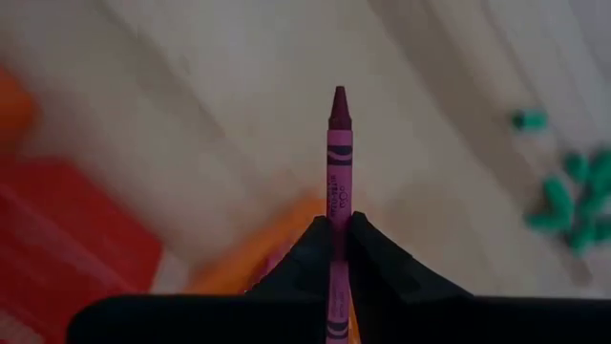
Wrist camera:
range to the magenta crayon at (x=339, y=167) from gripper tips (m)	0.03
